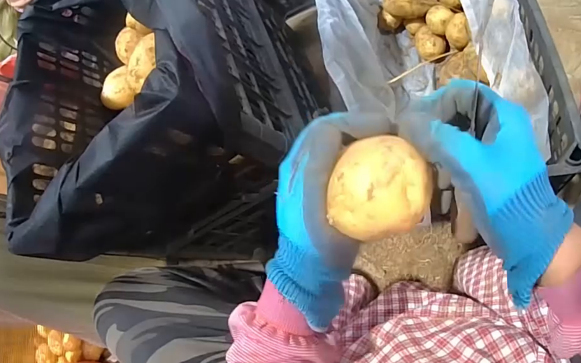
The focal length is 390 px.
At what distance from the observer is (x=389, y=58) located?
834 millimetres

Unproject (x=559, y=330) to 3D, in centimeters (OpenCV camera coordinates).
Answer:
(19.8, 10.3, 22.3)

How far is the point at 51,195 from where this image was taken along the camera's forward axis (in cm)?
36.2

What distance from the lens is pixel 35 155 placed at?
1.609ft

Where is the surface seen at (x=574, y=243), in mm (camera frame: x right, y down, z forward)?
(188, 33, 208)

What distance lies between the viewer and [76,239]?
42.9 cm

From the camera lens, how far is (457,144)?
0.738ft

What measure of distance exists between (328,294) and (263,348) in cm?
7.0

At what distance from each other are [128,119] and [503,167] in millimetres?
294

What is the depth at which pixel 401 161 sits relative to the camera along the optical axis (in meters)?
0.24

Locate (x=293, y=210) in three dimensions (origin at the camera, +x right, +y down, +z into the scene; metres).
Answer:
(0.002, 0.021, 0.283)

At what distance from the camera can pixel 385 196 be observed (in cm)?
23.6

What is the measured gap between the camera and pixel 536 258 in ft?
0.67

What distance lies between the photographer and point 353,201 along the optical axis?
0.25 m
